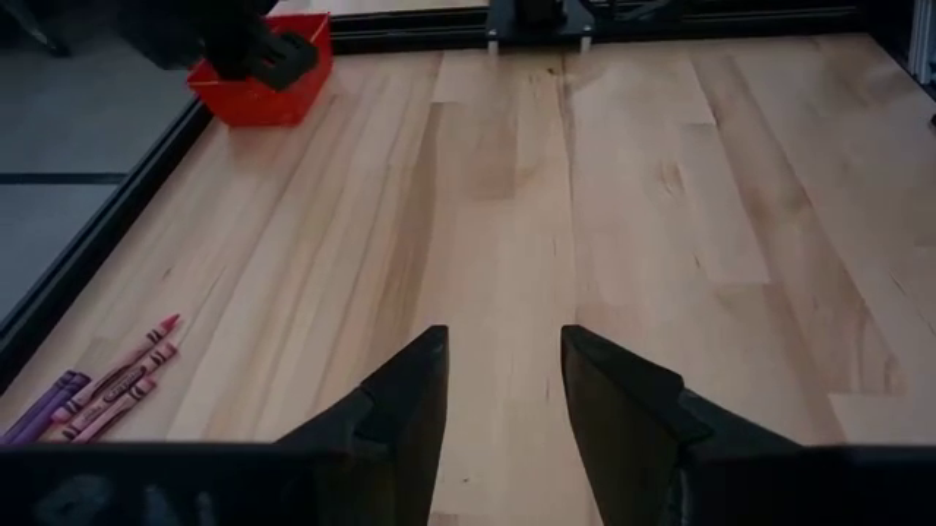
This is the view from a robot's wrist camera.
<question>sideways move needed to align with the pale crayon at pixel (154,336) in m?</question>
<answer>left: 0.237</answer>
<question>Is the purple crayon at pixel (66,377) left or right of the gripper, and by how much in m?</question>
<answer>left: 0.284</answer>
<question>What distance along the pointing axis separates the jaws from the pale crayon at pixel (154,336) in m? Leave out the unit.</question>
<answer>0.200</answer>
<question>How far does the TCP still need to travel forward to reach the level of the purple crayon at pixel (66,377) in m? Leave out the unit.</question>
<answer>0.173</answer>
